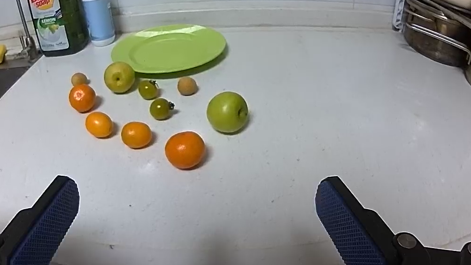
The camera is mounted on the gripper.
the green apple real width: 5.2 centimetres
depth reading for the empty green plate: 57.4 centimetres
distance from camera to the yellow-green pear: 43.2 centimetres
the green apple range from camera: 33.3 centimetres
